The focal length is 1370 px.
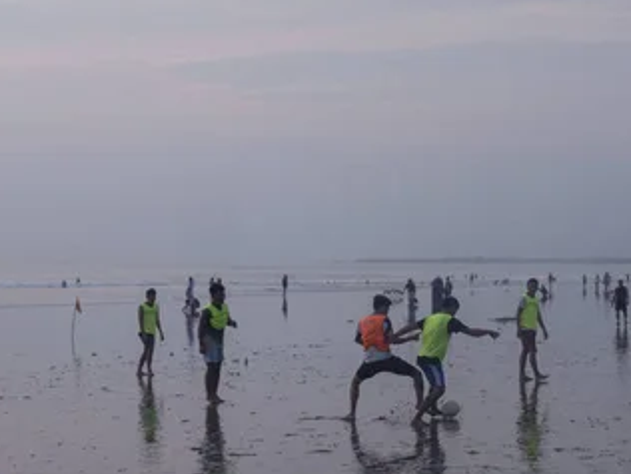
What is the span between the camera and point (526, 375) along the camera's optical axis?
2646 cm

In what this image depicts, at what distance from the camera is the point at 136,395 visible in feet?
77.6

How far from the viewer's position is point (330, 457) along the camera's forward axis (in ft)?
50.9

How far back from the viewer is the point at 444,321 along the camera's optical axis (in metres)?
18.4

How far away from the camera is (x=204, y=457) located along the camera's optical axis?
1565 centimetres

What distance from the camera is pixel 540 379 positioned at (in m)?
25.3

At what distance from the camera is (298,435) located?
692 inches

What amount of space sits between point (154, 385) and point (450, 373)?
6.23 meters

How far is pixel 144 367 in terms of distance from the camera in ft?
98.0

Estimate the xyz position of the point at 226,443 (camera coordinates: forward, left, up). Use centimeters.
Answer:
(1688, 110, -254)

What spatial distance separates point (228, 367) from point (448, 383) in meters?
6.20

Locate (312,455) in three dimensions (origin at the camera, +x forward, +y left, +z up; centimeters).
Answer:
(1571, 4, -249)

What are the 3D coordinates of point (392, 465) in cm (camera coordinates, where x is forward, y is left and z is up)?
(1486, -83, -246)

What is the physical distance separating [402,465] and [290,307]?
5170 cm

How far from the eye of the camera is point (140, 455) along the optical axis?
1593 cm
